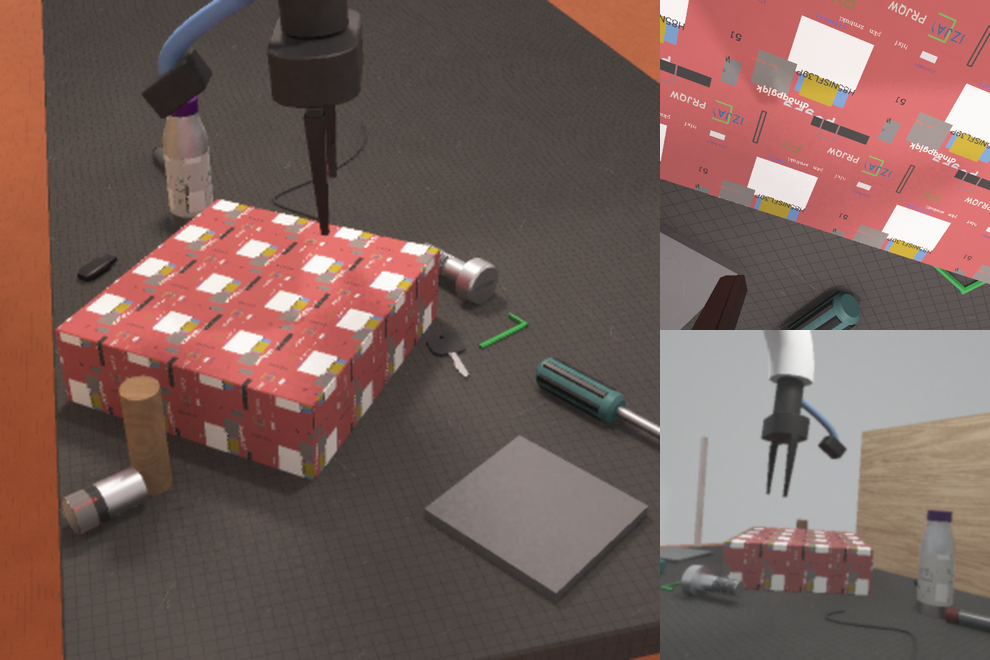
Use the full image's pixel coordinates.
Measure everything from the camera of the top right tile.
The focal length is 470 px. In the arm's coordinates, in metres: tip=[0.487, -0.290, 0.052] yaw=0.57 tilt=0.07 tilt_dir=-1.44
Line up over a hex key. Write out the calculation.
Hex key: pixel (958, 284)
Spot straight below the gripper: (914, 142)
Gap right in the picture ≈ 0.036 m
Gap up in the picture ≈ -0.151 m
Picture right, in the arm's axes = (cos(yaw), sin(yaw)) = (cos(0.57), sin(0.57)) = (0.842, 0.540)
Picture up, in the arm's axes = (-sin(yaw), cos(yaw)) = (-0.540, 0.842)
Move = gap right × picture right + gap up × picture up = 0.036 × (0.842, 0.540) + (-0.151) × (-0.540, 0.842) = (0.112, -0.108) m
Target = tip + move = (0.487, -0.290) + (0.112, -0.108) = (0.599, -0.398) m
Distance to move = √(0.112² + (-0.108)²) = 0.156 m
Already lined up (within 0.02 m)? 0.156 ≥ 0.02, so no
